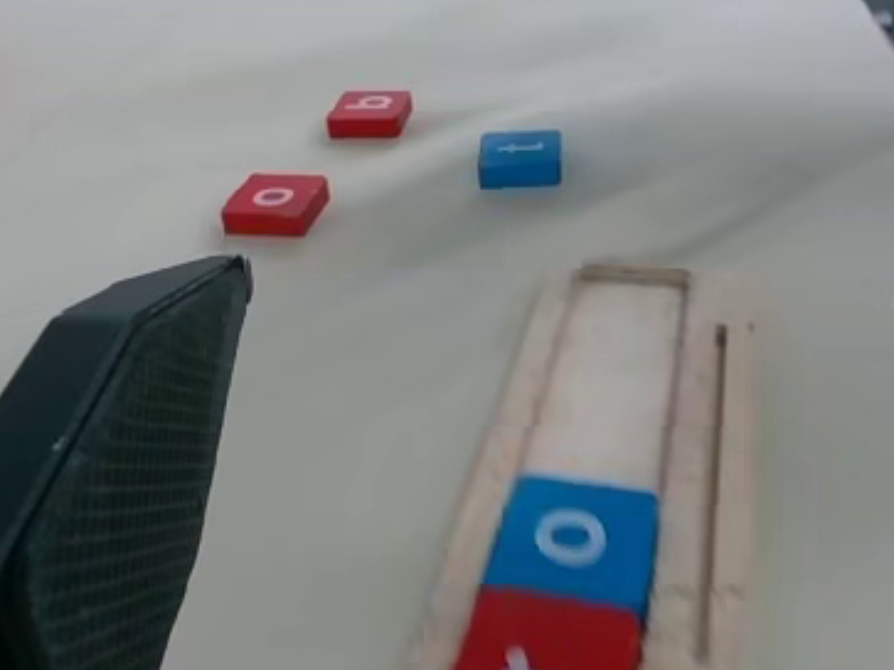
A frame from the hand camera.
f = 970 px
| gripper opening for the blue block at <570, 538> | 30 mm. |
